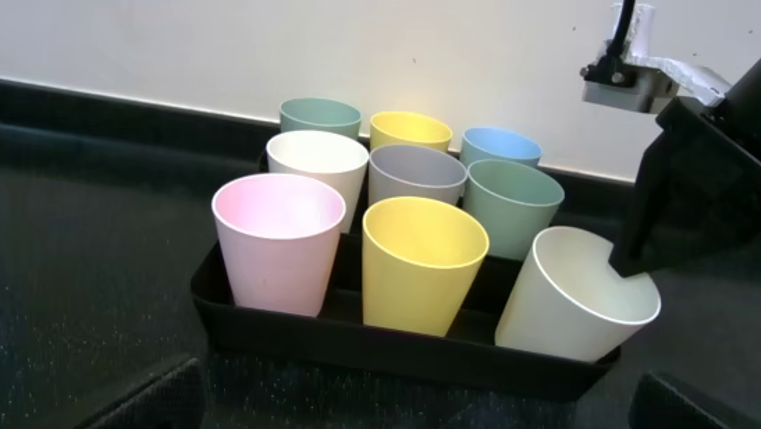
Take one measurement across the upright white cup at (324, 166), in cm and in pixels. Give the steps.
Actual size ~ 8.0 cm
Opposite edges: (286, 133), (358, 195)
Size in pixels = sqrt((358 - 286)**2 + (195 - 133)**2) = 95 px
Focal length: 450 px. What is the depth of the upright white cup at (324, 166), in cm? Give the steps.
Depth = focal length * actual size / size in pixels = 450 * 8.0 / 95 = 37.9 cm
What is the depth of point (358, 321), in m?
0.327
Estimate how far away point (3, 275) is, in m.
0.310
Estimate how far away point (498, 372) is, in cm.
28.7
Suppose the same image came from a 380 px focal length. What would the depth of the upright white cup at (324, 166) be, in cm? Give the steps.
Depth = focal length * actual size / size in pixels = 380 * 8.0 / 95 = 32.0 cm
